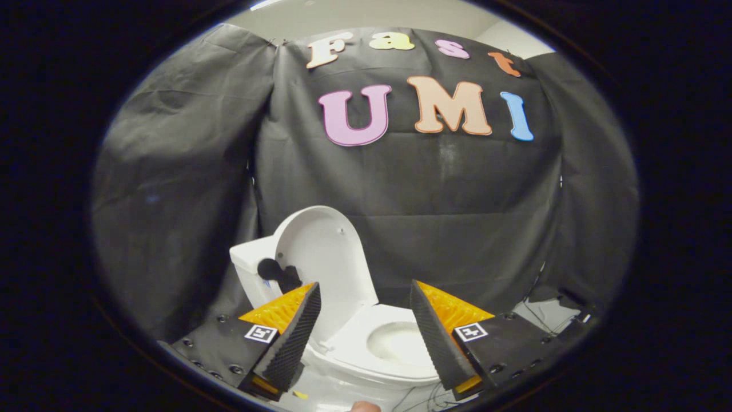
The spot at (x=409, y=117) and the tank at (x=252, y=269): distance, in millimetres?
Answer: Roughly 715 millimetres.
The toilet at (x=372, y=349) and the spot at (x=448, y=186): distance, in millimetres?
Answer: Roughly 673 millimetres.
The spot at (x=315, y=262) and the spot at (x=250, y=238): distance, in millimetres?
Answer: Roughly 422 millimetres.
The spot at (x=262, y=297) and the spot at (x=338, y=190): distance, in millimetres?
Answer: Roughly 516 millimetres.
